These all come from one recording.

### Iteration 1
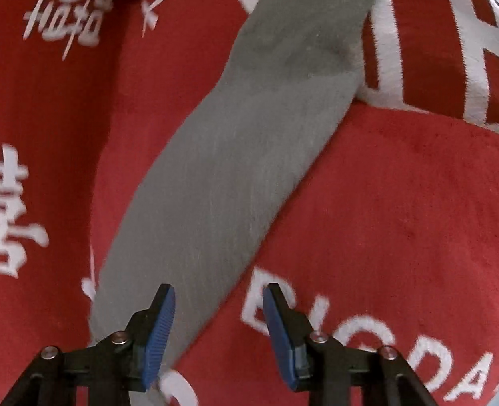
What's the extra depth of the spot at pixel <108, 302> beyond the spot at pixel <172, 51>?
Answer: Compared with the spot at pixel <172, 51>, the spot at pixel <108, 302> is farther from the lens by 39 mm.
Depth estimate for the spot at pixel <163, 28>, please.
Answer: The picture puts the spot at pixel <163, 28> at a depth of 215 mm.
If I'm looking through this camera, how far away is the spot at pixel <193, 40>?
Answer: The picture puts the spot at pixel <193, 40> at a depth of 189 mm.

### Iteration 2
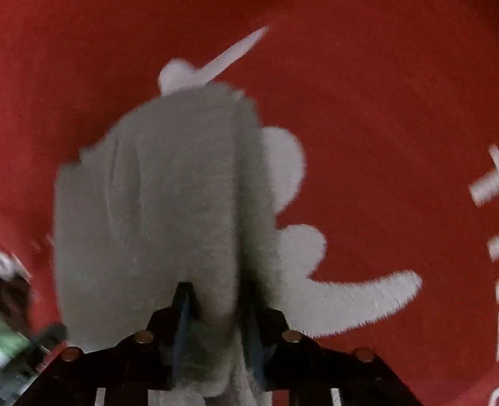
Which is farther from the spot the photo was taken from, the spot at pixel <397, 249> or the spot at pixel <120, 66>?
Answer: Comparing the spot at pixel <397, 249> with the spot at pixel <120, 66>, the object at greater depth is the spot at pixel <120, 66>.
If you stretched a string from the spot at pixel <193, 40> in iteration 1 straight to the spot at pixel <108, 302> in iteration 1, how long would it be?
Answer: The actual distance between the spot at pixel <193, 40> in iteration 1 and the spot at pixel <108, 302> in iteration 1 is close to 299 mm.
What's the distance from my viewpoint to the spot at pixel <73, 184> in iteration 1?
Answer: The spot at pixel <73, 184> in iteration 1 has a depth from the camera of 285 mm.
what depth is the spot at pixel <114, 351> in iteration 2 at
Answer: The camera sees the spot at pixel <114, 351> in iteration 2 at a depth of 64 mm.
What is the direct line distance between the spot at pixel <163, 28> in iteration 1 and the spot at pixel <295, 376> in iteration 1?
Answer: Straight-line distance, the spot at pixel <163, 28> in iteration 1 to the spot at pixel <295, 376> in iteration 1: 312 mm.
